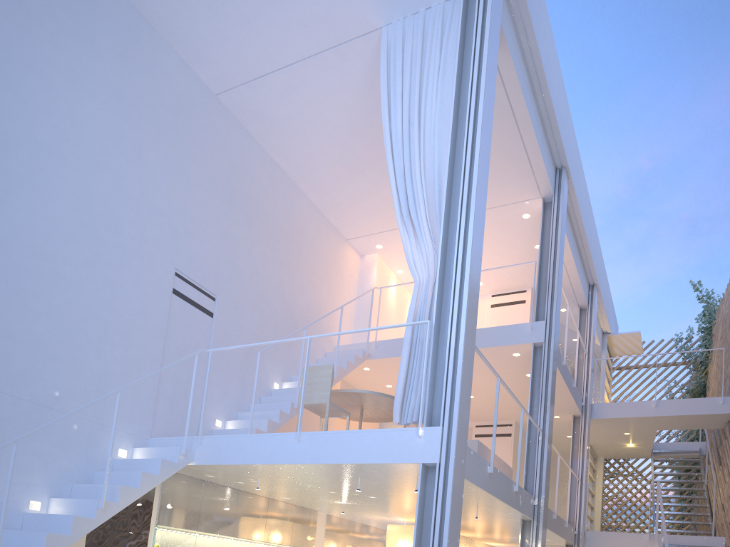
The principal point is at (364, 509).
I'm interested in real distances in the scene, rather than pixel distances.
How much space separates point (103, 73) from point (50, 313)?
54.0 inches

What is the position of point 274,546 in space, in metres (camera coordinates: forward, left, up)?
(4.51, 0.70, -0.29)

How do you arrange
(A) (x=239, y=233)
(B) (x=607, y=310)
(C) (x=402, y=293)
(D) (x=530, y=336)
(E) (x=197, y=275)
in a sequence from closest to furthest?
(E) (x=197, y=275), (A) (x=239, y=233), (D) (x=530, y=336), (C) (x=402, y=293), (B) (x=607, y=310)

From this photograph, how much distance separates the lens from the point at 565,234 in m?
4.95

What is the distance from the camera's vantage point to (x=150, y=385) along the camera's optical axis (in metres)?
3.45

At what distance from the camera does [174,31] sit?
341 cm

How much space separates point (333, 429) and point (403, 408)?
2.46 meters

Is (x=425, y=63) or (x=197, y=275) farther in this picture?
(x=197, y=275)

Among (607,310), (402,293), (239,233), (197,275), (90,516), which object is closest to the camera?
(90,516)

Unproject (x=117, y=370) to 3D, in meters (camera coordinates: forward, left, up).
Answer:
(3.25, 1.37, 0.77)

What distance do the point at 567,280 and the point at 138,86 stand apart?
4.00 m

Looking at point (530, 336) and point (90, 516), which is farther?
point (530, 336)

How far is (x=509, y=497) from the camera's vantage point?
360 centimetres

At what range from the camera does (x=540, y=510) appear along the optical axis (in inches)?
165

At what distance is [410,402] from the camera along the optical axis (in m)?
2.80

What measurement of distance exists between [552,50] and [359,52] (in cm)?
138

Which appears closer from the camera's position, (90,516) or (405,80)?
(90,516)

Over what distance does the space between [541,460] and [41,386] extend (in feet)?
10.4

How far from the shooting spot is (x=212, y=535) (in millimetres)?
3921

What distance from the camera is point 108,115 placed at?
315cm

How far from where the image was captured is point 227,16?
3.28 m

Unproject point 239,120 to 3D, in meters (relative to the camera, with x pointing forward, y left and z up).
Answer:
(4.04, 0.87, 2.68)

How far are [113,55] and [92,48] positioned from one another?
14 cm
